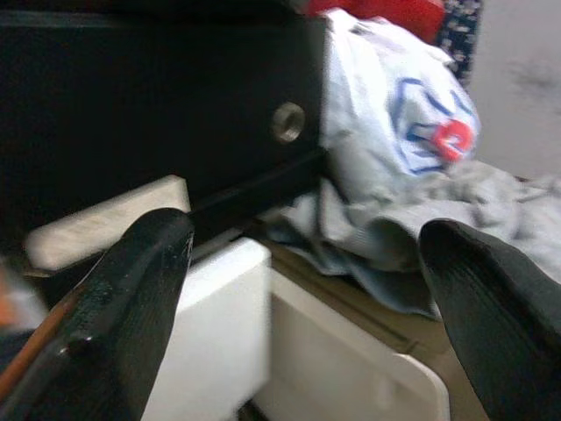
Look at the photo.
If I'm looking through this camera, how far away is pixel <81, 124>? Reply in plain English.
Approximately 0.166 m.
What's the depth to pixel <74, 109>? Reply in plain English.
Roughly 0.162 m from the viewpoint.
Can you tell how far pixel <370, 319> is from the camera? Reply in plain English.
I'd say 0.234 m.
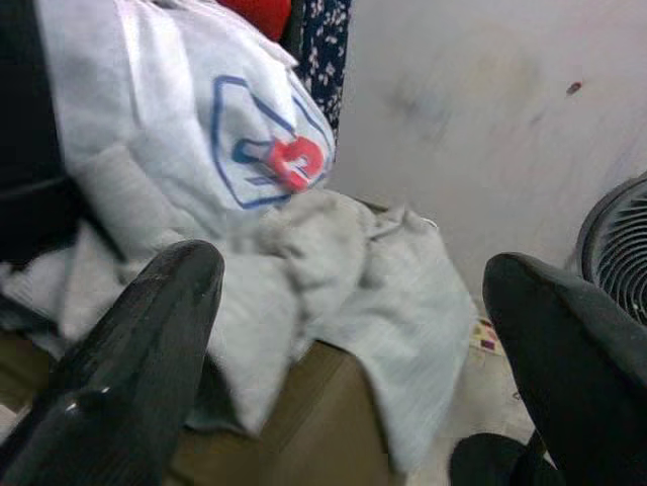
If I'm looking through this camera, how far away is pixel <22, 32>? Reply in plain English.
Approximately 0.158 m.
What's the depth to pixel <159, 317>? Reply in plain English.
Roughly 0.067 m from the viewpoint.
Can you tell how far pixel <574, 278> is from the camera? Reply in plain English.
I'd say 0.082 m.
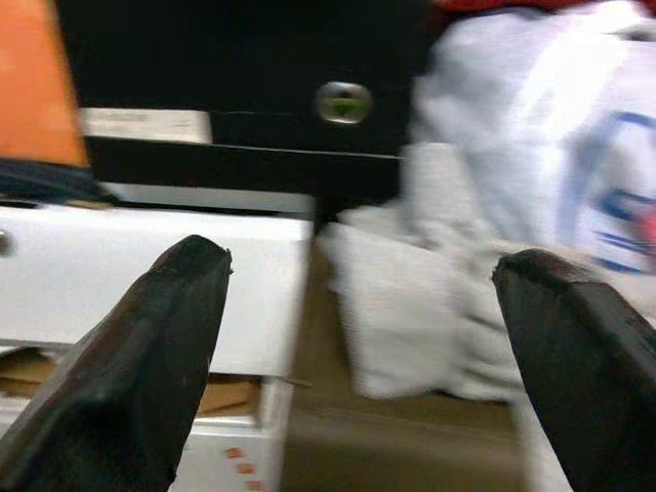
If I'm looking through this camera, how far away is pixel <206, 359>? Reply in plain English.
Approximately 0.086 m.
What's the depth to pixel <31, 226>? Reply in plain English.
Roughly 0.275 m from the viewpoint.
Can you tell how far pixel <578, 46> is from the camera? Reply in plain English.
I'd say 0.267 m.
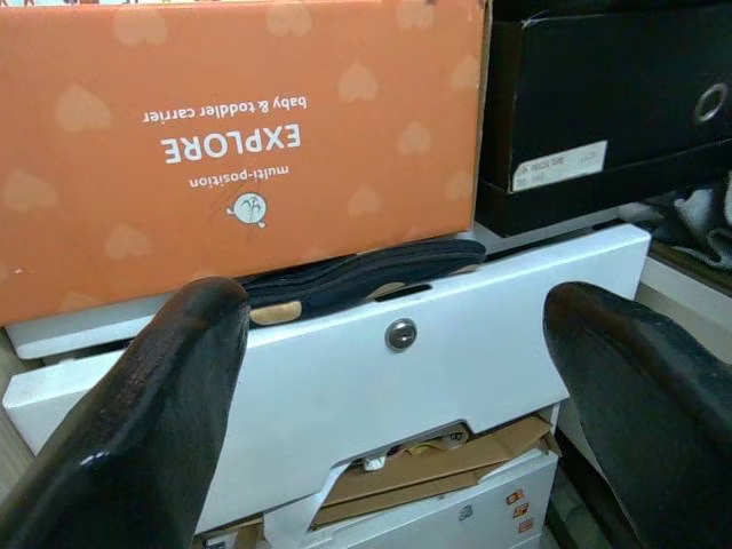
If I'm looking through this camera, how far away is pixel <329, 281>? Reply in plain English.
Approximately 0.275 m.
What's the depth to pixel <336, 195>? Reply in plain English.
Roughly 0.259 m from the viewpoint.
Can you tell how far pixel <26, 351> is from the camera? Reply in plain English.
I'd say 0.256 m.
